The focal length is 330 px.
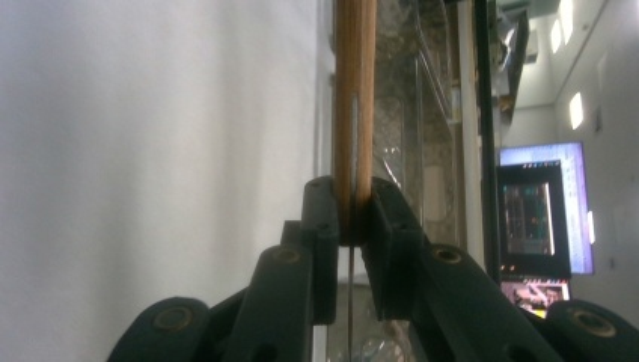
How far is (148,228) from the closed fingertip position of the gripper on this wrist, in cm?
7.8

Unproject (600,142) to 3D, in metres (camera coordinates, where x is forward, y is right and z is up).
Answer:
(2.788, 2.414, 0.330)

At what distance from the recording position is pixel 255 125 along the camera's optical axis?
190mm

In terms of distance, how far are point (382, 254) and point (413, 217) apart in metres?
0.01

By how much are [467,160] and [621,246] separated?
2.13m

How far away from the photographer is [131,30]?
0.411 ft

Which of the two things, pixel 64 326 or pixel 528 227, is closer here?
pixel 64 326

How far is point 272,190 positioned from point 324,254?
0.13 m

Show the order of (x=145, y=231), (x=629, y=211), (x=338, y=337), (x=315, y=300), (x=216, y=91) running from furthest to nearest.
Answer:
(x=629, y=211) > (x=338, y=337) > (x=216, y=91) > (x=145, y=231) > (x=315, y=300)

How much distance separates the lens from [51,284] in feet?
0.32

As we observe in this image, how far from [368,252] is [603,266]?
12.210 feet

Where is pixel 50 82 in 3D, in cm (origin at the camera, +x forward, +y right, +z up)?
(10.1, -8.3, 3.1)

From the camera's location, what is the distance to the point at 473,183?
62.65 inches

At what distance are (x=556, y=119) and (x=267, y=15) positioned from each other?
3.55 m

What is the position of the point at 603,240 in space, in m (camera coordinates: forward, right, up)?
(2.802, 2.452, -0.513)

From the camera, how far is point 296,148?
231 millimetres

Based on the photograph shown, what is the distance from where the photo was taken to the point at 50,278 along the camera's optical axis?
98 millimetres

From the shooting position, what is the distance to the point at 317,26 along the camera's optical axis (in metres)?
0.27

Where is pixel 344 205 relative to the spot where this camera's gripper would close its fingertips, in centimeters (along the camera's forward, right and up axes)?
(-2.5, -0.2, 0.0)

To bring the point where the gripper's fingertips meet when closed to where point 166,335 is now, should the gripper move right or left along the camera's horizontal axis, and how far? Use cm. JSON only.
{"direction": "left", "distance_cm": 3.3}

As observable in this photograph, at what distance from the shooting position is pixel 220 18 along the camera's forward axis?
0.17 metres

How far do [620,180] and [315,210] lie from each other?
3.54 meters

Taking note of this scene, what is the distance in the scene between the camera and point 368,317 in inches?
9.83

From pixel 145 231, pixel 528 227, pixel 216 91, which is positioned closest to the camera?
pixel 145 231

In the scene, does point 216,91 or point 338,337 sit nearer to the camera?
point 216,91

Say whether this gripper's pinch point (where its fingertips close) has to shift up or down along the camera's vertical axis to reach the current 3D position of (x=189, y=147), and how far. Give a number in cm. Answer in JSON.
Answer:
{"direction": "up", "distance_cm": 2.2}

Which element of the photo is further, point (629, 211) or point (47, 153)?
point (629, 211)
